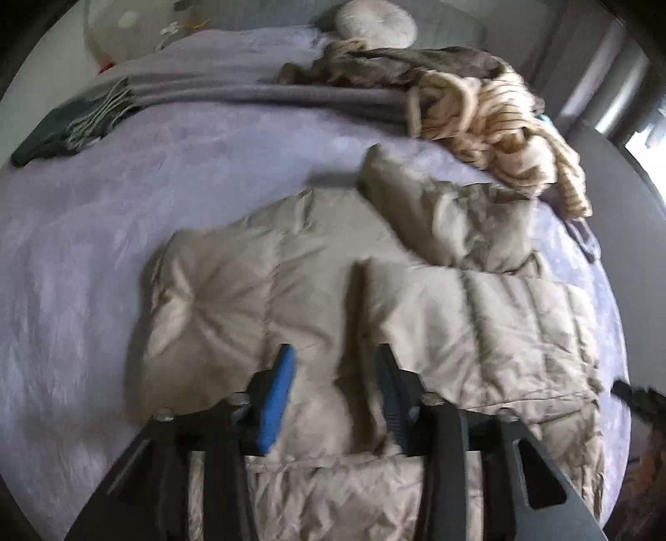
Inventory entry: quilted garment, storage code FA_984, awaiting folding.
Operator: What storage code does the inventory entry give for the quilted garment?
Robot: The storage code given for the quilted garment is FA_984.
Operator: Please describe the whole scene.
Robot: A beige quilted garment is spread out on a lilac cover, with a two-jawed black gripper open above it. Behind it are a cream striped fabric bundled with darker cloth, a round pale cushion-like object, and some grey and dark fringed fabric. A bright area shows at the right edge.
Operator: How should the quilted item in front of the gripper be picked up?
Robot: Pinch a raised fold of the soft fabric gently and lift it slowly so that it doesn't snag or tear.
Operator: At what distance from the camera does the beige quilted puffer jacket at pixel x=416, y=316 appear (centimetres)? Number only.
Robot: 17.9
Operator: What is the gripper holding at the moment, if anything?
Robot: Nothing; its jaws are open.
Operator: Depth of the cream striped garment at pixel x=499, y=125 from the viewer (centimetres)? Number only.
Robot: 34.9
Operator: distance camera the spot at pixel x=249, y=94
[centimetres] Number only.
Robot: 35.6
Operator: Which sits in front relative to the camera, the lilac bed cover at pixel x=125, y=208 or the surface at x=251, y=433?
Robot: surface at x=251, y=433
